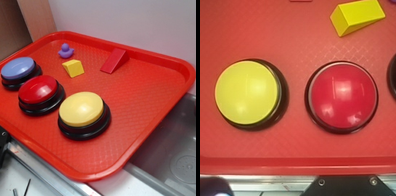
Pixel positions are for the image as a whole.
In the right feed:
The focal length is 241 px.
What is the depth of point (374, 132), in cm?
29.1
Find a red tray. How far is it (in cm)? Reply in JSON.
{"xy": [323, 164], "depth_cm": 27.6}
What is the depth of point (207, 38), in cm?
29.7
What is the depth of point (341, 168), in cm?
27.4
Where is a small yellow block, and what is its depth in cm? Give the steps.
Pixel: (358, 15)
Edges: (333, 23), (379, 3)
Span in pixels = √((379 - 333)² + (23 - 3)²) = 50 px
Physical span ≈ 6.4 cm
Depth = focal length × physical span / span in pixels = 241 × 6.4 / 50 = 30.8 cm
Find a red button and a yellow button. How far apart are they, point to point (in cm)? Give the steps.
Red button: pixel (341, 96), depth ≈ 26.1 cm
Yellow button: pixel (249, 94), depth ≈ 25.7 cm
Offset across the image ≈ 9.9 cm
Depth offset = 26.1 - 25.7 = 0.4 cm
Total distance = √(offset across the image² + depth offset²) = √(9.9² + 0.4²) = 9.9 cm
